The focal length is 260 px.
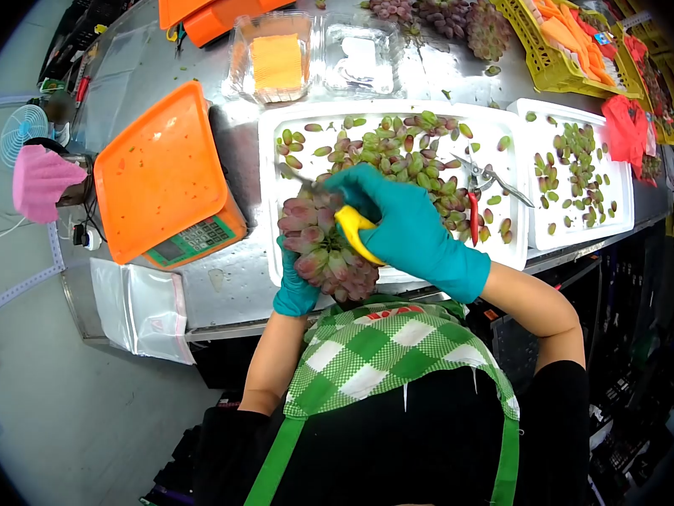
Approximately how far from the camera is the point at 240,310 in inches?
19.62

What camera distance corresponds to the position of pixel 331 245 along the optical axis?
0.261m

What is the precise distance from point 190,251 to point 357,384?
40.1cm

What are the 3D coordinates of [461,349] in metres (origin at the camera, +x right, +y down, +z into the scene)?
(0.095, 0.073, 0.172)

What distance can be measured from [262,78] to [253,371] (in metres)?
0.485

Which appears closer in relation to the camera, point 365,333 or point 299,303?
point 365,333

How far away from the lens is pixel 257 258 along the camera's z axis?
46.4 cm

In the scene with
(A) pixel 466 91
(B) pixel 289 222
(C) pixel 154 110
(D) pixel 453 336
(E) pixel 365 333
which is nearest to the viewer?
(D) pixel 453 336

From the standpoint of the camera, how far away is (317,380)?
0.192 m

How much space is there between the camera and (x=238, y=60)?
0.349m

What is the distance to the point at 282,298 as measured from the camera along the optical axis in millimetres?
334

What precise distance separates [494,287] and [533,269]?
0.346 metres

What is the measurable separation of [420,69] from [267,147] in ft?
1.064

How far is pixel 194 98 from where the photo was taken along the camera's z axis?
30.8 cm

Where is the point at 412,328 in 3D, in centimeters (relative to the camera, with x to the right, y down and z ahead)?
(6.6, 6.7, 21.5)

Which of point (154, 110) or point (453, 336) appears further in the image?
point (154, 110)

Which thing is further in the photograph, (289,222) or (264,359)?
(264,359)

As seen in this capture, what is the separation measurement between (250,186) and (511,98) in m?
0.568

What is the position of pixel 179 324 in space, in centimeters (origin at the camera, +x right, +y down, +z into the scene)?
(-36.9, 16.3, 50.7)

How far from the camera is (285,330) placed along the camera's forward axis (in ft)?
1.112

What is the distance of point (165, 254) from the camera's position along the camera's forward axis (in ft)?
1.383

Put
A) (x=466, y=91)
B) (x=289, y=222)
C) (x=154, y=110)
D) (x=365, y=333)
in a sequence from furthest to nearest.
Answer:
(x=466, y=91) → (x=154, y=110) → (x=289, y=222) → (x=365, y=333)

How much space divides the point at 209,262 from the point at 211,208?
178 millimetres
